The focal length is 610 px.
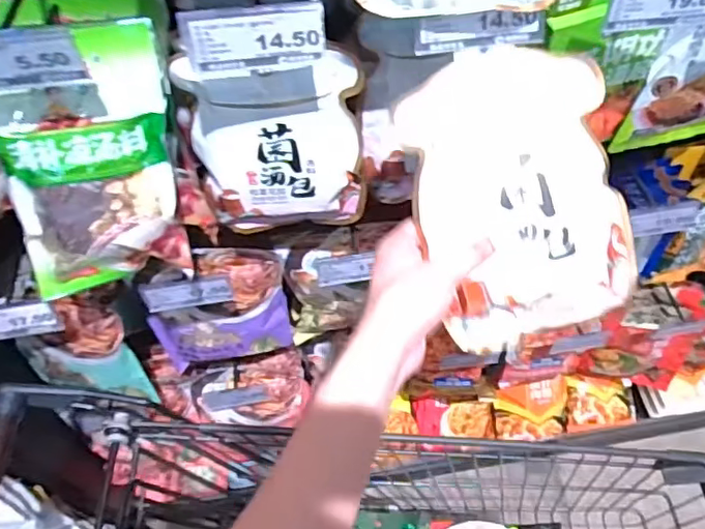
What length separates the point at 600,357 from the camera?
4.030ft

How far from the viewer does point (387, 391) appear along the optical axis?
426 mm

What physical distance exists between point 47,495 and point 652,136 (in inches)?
38.07

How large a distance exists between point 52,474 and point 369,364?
760 mm

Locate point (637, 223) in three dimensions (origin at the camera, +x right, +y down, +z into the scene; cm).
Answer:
(34.9, -5.1, 73.1)

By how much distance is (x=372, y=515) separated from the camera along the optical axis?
1.018 metres

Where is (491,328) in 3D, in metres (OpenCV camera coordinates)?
(0.112, 0.052, 0.486)

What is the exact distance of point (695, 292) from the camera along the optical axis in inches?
43.69

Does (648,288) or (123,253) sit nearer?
(123,253)

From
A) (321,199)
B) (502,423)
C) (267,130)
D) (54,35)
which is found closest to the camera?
(54,35)

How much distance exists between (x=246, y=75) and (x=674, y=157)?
2.013ft

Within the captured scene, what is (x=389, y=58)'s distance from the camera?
21.71 inches

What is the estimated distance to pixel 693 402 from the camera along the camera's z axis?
4.290 ft

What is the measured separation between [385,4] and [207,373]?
0.807 metres

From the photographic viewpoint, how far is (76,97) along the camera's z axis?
0.502 meters

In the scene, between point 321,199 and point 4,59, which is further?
point 321,199

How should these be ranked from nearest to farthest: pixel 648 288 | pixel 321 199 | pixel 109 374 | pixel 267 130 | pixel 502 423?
1. pixel 267 130
2. pixel 321 199
3. pixel 109 374
4. pixel 648 288
5. pixel 502 423

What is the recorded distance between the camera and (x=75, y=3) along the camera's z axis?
1.690ft

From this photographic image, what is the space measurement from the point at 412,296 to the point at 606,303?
170 millimetres

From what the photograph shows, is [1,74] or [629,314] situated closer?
[1,74]

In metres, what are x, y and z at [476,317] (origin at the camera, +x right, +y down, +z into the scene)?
(0.100, 0.042, 0.484)

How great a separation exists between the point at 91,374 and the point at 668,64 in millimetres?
800

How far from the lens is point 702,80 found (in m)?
0.634
